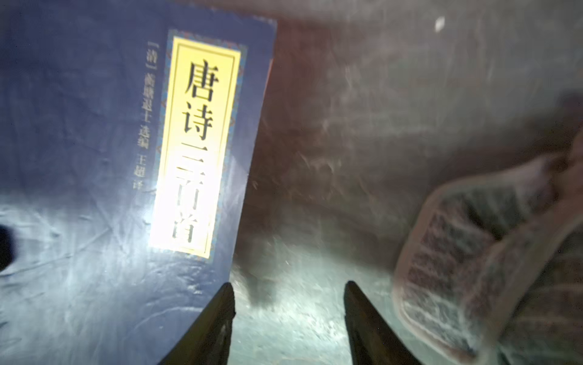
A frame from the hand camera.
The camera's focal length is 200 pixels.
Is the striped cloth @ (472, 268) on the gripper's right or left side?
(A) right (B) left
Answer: A
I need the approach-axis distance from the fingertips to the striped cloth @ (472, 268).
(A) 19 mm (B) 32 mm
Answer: B
